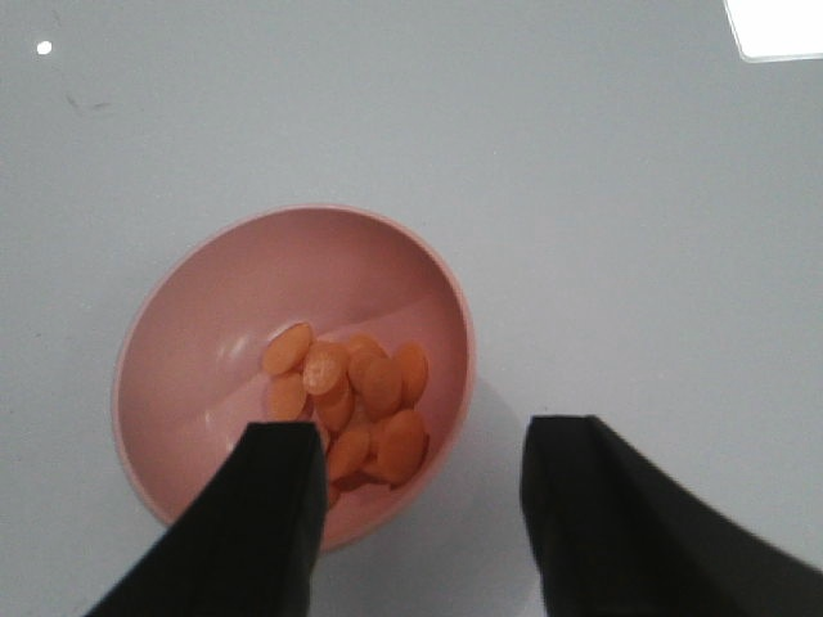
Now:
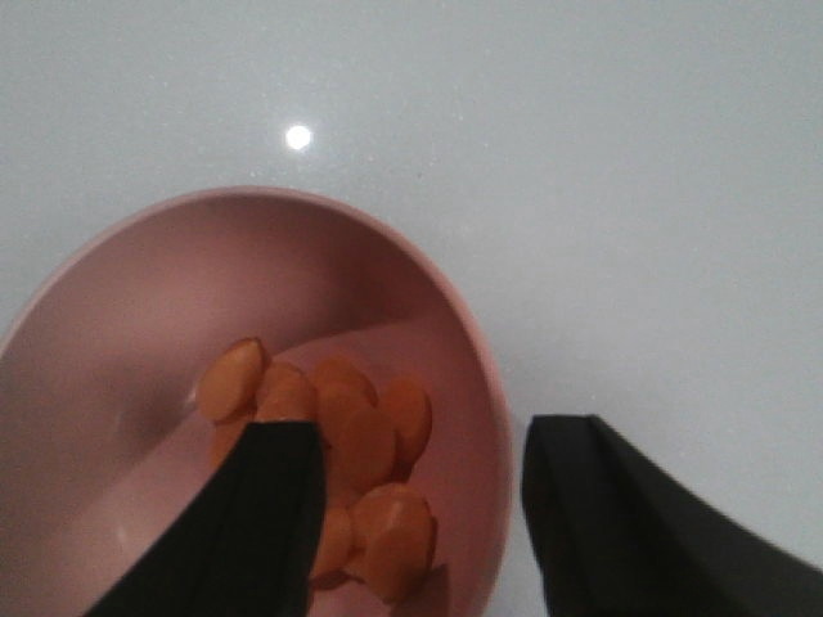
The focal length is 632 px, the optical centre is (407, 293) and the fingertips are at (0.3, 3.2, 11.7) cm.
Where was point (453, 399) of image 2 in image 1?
[445, 357]
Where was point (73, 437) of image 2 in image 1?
[182, 375]
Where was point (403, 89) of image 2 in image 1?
[417, 168]
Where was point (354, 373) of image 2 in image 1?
[375, 344]
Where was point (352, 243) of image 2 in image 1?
[380, 245]
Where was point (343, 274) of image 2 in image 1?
[372, 272]
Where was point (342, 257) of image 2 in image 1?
[372, 258]
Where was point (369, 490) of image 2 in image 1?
[382, 418]
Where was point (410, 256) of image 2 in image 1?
[424, 250]
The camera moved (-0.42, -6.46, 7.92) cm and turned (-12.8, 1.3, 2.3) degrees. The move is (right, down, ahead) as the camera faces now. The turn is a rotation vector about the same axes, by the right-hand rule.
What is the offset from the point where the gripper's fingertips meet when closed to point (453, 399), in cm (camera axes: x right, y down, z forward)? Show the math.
Same point in image 1: (445, 357)
Lens distortion: small
With the camera's turn undone = (445, 357) rotated by (12.8, -1.3, -2.3) degrees = (430, 214)
Shift in y = 214 - 399 = -185 px
Pixels from centre = 214 - 293 = -79 px
Depth = (focal length × move down - pixels from centre × move ahead) / shift = (632 × (-6.46) - (-79) × 7.92) / (-185) = (-4082.72 - (-625.68)) / (-185) = -3457.04 / (-185) = 18.7 cm
Right of the camera = (x - centre x) × depth / focal length = (453 - 407) × 18.7 / 632 = 1.4 cm
Down from the camera = (y - centre y) × depth / focal length = (399 - 293) × 18.7 / 632 = 3.1 cm
From the fingertips = (right, down, depth) - fingertips = (1.4, 3.1, 18.7) - (0.3, 3.2, 11.7) = (1.1, -0.1, 7.0) cm
Between the fingers? no
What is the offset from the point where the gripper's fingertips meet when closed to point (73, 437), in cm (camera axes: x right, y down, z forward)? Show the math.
Same point in image 1: (182, 375)
Lens distortion: small
With the camera's turn undone = (182, 375) rotated by (12.8, -1.3, -2.3) degrees = (168, 243)
Shift in y = 243 - 437 = -194 px
Pixels from centre = 243 - 293 = -50 px
Depth = (focal length × move down - pixels from centre × move ahead) / shift = (632 × (-6.46) - (-50) × 7.92) / (-194) = (-4082.72 - (-396)) / (-194) = -3686.72 / (-194) = 19.0 cm
Right of the camera = (x - centre x) × depth / focal length = (73 - 407) × 19.0 / 632 = -10.0 cm
Down from the camera = (y - centre y) × depth / focal length = (437 - 293) × 19.0 / 632 = 4.3 cm
From the fingertips = (right, down, depth) - fingertips = (-10.0, 4.3, 19.0) - (0.3, 3.2, 11.7) = (-10.3, 1.1, 7.3) cm
Between the fingers? no
